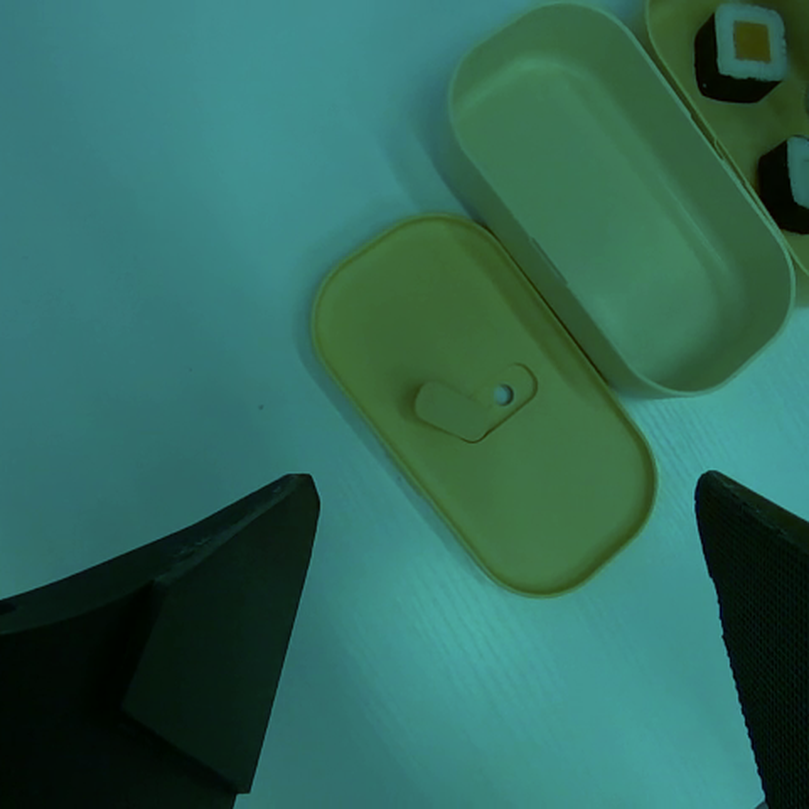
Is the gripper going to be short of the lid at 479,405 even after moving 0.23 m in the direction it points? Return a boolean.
False
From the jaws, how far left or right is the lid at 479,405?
0.009 m left
